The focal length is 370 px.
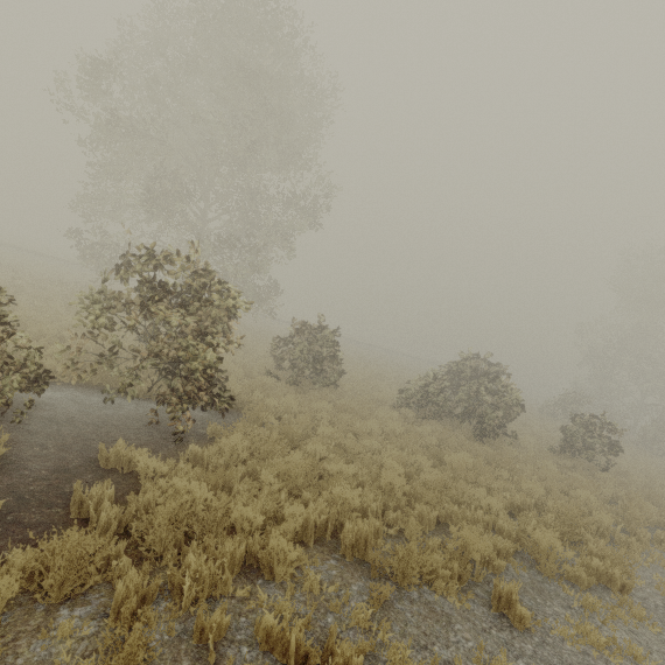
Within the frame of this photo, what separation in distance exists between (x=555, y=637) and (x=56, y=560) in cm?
573

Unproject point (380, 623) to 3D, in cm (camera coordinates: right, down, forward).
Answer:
(52, 315, 388)

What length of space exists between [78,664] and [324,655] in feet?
6.48

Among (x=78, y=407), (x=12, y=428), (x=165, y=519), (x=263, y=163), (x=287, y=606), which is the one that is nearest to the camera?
(x=287, y=606)

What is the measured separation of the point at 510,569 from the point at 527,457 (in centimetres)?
760

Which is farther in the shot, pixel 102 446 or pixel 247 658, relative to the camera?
pixel 102 446

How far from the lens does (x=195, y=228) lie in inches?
942

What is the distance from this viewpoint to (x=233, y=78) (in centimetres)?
1800

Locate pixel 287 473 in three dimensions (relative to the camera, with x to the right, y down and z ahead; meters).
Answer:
(-0.75, 2.39, 6.22)

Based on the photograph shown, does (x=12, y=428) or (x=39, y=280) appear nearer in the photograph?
(x=12, y=428)

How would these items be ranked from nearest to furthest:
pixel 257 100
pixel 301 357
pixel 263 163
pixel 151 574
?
pixel 151 574 → pixel 301 357 → pixel 257 100 → pixel 263 163

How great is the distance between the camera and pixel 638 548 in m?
7.96

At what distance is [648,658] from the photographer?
14.8ft

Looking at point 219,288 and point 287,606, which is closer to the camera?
point 287,606

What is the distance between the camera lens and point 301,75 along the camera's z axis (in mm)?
20582

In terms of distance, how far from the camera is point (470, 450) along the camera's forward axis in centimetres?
1177

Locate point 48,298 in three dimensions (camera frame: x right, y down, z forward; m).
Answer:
(-12.41, -1.44, 16.79)

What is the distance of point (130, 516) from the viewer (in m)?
4.53

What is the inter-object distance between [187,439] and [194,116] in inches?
670

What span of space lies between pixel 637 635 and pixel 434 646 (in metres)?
3.62

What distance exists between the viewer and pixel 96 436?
6709 millimetres

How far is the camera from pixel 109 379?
9434 millimetres

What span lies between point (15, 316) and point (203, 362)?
2.92 metres
